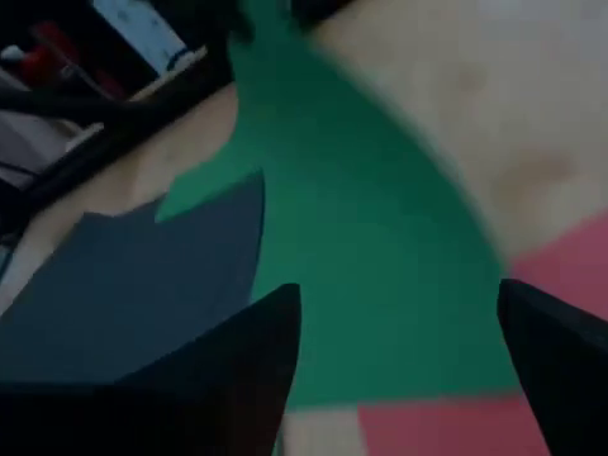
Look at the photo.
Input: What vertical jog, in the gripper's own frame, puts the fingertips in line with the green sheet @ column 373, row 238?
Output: Down: 3.5 cm.
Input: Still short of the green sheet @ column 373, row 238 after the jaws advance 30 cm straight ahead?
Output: Nope.
